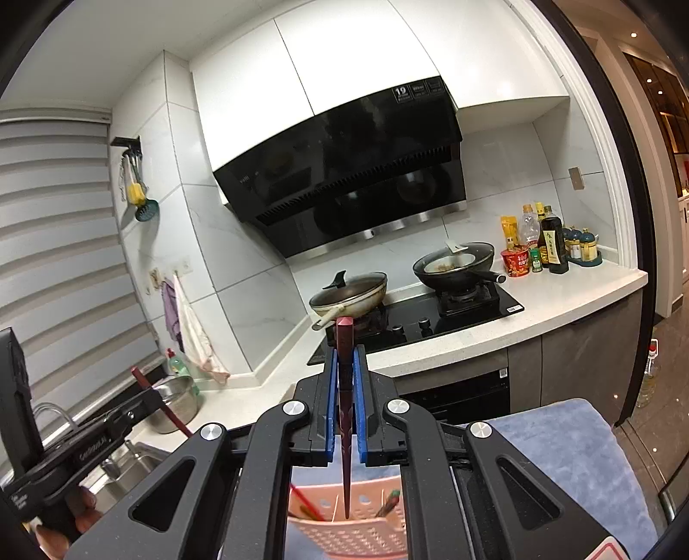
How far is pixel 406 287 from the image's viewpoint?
1.251 m

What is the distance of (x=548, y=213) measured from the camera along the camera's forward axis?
788 mm

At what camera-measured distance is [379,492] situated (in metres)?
0.273

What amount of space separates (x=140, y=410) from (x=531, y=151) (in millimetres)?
1534

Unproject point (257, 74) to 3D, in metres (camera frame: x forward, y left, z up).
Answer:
(0.749, 0.346, 0.841)

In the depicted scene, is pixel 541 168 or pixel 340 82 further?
pixel 541 168

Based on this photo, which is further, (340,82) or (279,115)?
(279,115)

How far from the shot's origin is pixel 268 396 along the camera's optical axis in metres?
0.768

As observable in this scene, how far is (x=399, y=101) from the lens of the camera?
68.7cm

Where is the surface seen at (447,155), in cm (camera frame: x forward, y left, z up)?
(85.4, -37.8, 49.9)

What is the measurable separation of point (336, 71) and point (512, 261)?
3.300ft

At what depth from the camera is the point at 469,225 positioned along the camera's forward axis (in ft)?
3.668

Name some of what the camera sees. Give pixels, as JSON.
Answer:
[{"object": "blue-grey cloth", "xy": [560, 452]}, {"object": "basket", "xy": [353, 534]}]

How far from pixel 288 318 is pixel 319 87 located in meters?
0.981

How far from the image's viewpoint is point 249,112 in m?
0.797

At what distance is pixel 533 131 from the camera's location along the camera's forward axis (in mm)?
903

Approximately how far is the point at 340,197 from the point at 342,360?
1.013 metres
